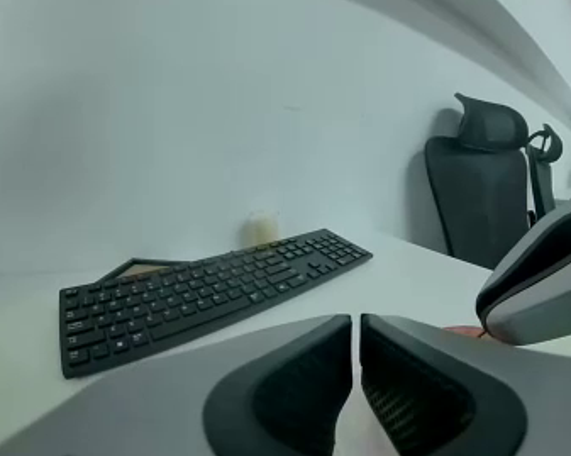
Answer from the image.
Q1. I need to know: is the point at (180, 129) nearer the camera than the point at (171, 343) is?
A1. Nope.

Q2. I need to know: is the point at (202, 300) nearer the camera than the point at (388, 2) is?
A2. Yep.

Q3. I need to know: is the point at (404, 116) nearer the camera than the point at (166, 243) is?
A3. Nope.

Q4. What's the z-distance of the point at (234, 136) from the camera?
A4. 18.4 inches.

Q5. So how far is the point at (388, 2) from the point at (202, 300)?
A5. 30.2 inches.

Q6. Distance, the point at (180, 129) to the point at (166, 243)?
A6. 7.9 inches.

